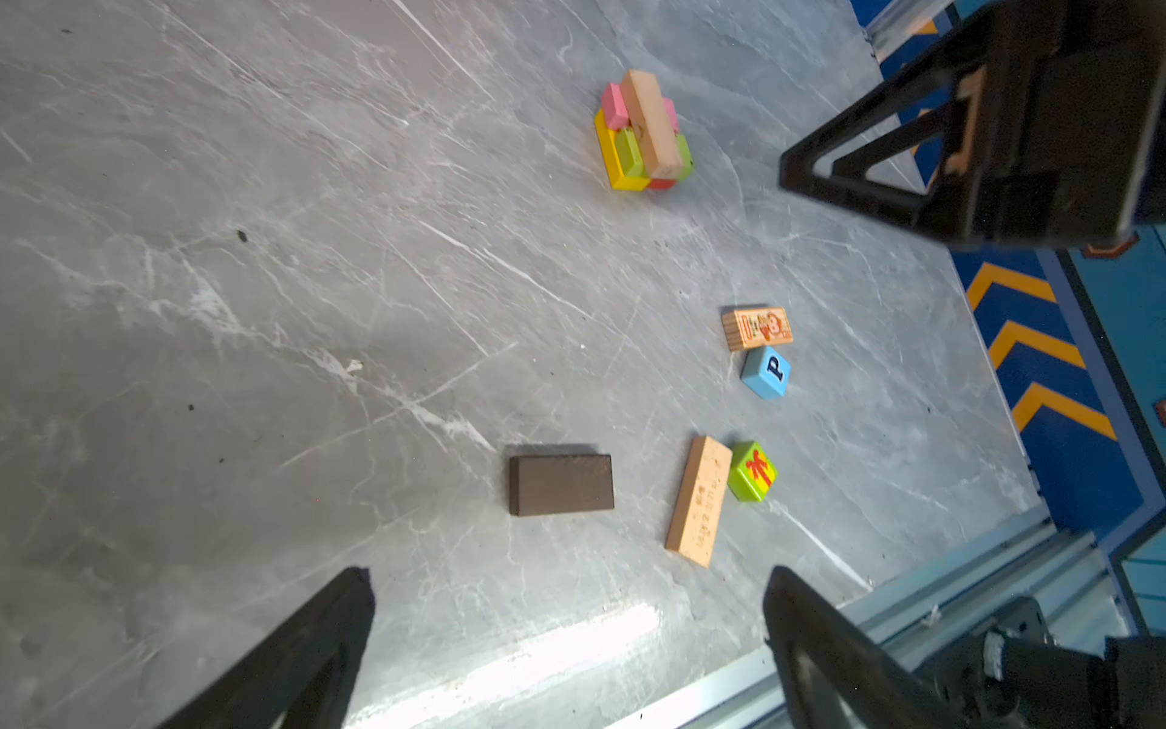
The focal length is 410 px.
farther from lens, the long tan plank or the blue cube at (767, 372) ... the blue cube
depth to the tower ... 29.7 centimetres
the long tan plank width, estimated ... 3.0 centimetres
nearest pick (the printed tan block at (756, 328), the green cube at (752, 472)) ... the green cube
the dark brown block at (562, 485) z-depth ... 23.2 centimetres
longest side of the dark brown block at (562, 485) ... 6.0 centimetres
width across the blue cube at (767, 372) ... 3.7 centimetres
